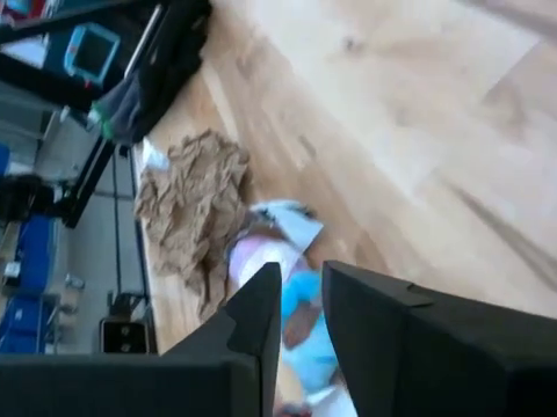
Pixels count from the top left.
- In three-dimensional space, how far apart are the spot at pixel (268,43) and the spot at pixel (215,338)? Round it.
- Close to 13 inches.
- In three-dimensional space, how far apart are the spot at pixel (521,236) and the spot at pixel (383,41)? Round it.
- Close to 6 inches.
- In three-dimensional space, how far apart are the spot at pixel (262,321) and the spot at pixel (222,181)? Round it.
- Close to 9 inches.
- Between the spot at pixel (353,93) and the spot at pixel (268,43), which is nearer the lens?
- The spot at pixel (353,93) is closer to the camera.
- Is the spot at pixel (215,338) or is the spot at pixel (521,236) the farther one from the camera?
- the spot at pixel (521,236)
